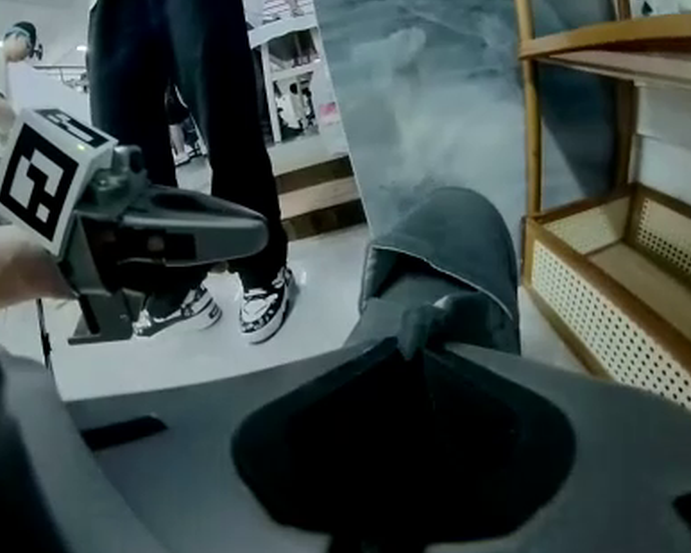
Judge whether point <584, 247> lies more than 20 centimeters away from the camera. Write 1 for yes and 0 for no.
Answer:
1
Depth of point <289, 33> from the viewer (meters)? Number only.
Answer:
1.234
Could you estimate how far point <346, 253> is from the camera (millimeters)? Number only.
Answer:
837
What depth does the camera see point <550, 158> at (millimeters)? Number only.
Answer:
332
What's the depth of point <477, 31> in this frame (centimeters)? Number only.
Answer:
23.5
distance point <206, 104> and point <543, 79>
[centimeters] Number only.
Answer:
59.5
